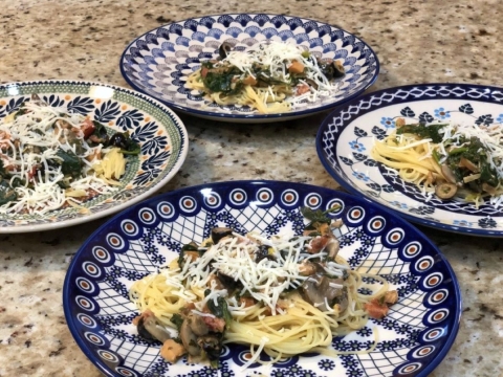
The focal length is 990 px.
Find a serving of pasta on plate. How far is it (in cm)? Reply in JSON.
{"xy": [258, 296], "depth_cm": 63.7}
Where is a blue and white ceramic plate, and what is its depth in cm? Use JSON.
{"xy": [240, 30], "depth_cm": 110.9}
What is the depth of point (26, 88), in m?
0.92
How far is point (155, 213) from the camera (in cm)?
72.6
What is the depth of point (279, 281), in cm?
64.5
